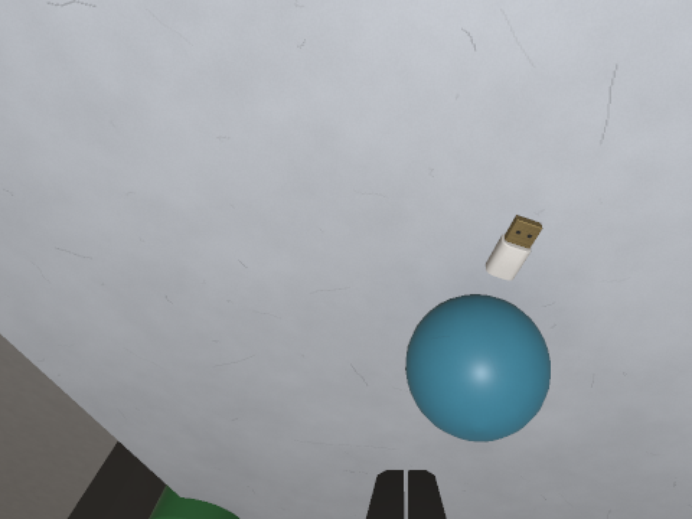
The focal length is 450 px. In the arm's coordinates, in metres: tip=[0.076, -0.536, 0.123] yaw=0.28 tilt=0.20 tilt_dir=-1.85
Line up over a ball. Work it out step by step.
Ball: pixel (477, 368)
Where the gripper would land: (433, 211)
Gap right in the image ≈ 0.022 m
Gap up in the image ≈ -0.039 m
Image right, in the arm's axes = (cos(yaw), sin(yaw)) = (cos(0.28), sin(0.28)) = (0.961, 0.276)
Image up, in the arm's axes = (-sin(yaw), cos(yaw)) = (-0.276, 0.961)
Move = gap right * image right + gap up * image up = 0.022 * (0.961, 0.276) + (-0.039) * (-0.276, 0.961) = (0.032, -0.031) m
Goal = tip + move = (0.076, -0.536) + (0.032, -0.031) = (0.108, -0.567) m
Distance to move = sqrt(0.032^2 + (-0.031)^2) = 0.045 m
Lined up before the move (within 0.02 m)? 0.045 >= 0.02, so no
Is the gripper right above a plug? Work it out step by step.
Plug: pixel (513, 248)
Where the gripper would land: (433, 211)
Gap right in the image ≈ 0.036 m
Gap up in the image ≈ -0.011 m
Image right, in the arm's axes = (cos(yaw), sin(yaw)) = (cos(0.28), sin(0.28)) = (0.961, 0.276)
Image up, in the arm's axes = (-sin(yaw), cos(yaw)) = (-0.276, 0.961)
Move = gap right * image right + gap up * image up = 0.036 * (0.961, 0.276) + (-0.011) * (-0.276, 0.961) = (0.038, -0.001) m
Goal = tip + move = (0.076, -0.536) + (0.038, -0.001) = (0.114, -0.537) m
Distance to move = sqrt(0.038^2 + (-0.001)^2) = 0.038 m
Lined up (within 0.02 m)? 0.038 >= 0.02, so no
